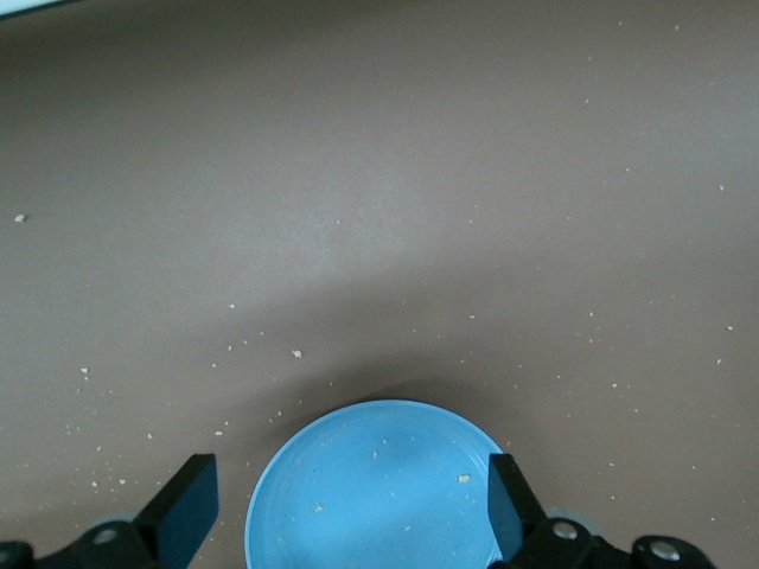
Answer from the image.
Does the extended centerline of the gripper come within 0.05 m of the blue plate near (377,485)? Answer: No.
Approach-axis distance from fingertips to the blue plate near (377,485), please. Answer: 163 mm along the approach axis.
